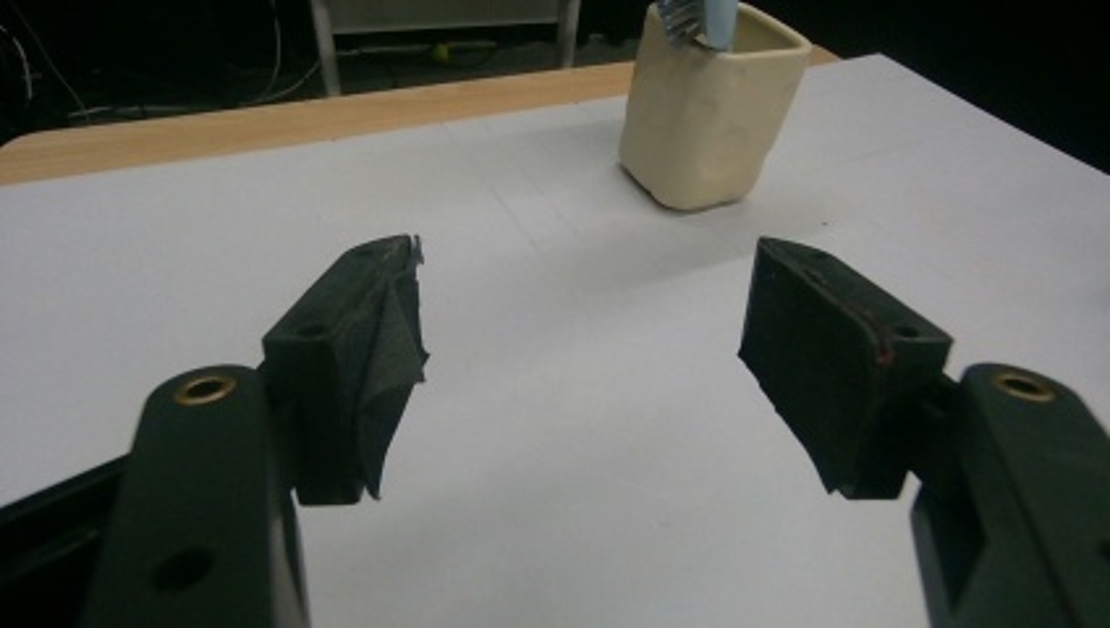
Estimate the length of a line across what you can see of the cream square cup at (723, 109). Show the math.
Actual span ≈ 9.4 cm
Edges: (632, 91), (780, 121)
Apparent span = √((780 - 632)² + (121 - 91)²) = 151 px
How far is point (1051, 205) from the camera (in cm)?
45.6
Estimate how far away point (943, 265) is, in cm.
38.1
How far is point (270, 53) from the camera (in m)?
1.679
